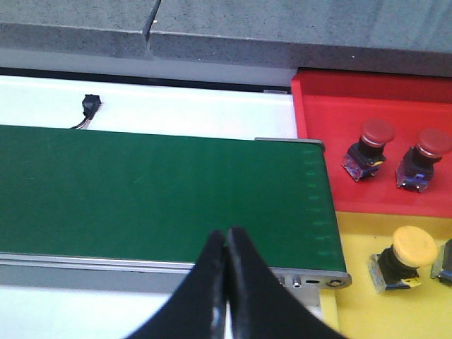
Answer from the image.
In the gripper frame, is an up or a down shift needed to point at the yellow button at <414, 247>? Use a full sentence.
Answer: In gripper coordinates, the vertical direction toward the yellow button at <414, 247> is down.
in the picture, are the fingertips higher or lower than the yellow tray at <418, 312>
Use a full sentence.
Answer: The fingertips are higher in the picture.
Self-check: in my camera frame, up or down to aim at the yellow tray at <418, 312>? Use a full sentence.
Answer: Judging by the wrist camera, the tool tip reaches alignment with the yellow tray by moving down.
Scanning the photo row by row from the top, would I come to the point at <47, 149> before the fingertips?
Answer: Yes.
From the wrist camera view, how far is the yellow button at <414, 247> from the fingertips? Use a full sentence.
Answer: The yellow button at <414, 247> is located 249 mm from the end effector's fingertips.
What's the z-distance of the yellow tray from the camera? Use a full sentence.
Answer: The yellow tray has a depth from the camera of 340 mm.
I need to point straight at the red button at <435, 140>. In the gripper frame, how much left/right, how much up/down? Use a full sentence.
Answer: To center the red button at <435, 140> on the tool axis, the gripper moves 227 mm right and 43 mm down.
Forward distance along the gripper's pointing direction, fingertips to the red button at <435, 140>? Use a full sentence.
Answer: The remaining forward travel before the fingers are even with the red button at <435, 140> is 273 mm.
